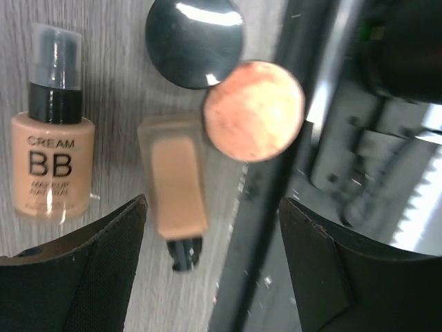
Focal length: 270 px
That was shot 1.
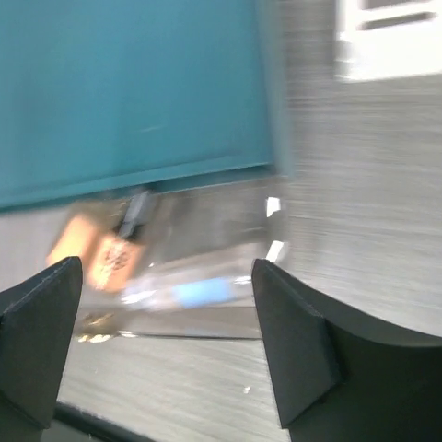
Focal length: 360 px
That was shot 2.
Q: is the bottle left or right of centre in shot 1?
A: left
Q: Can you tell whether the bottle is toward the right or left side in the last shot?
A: left
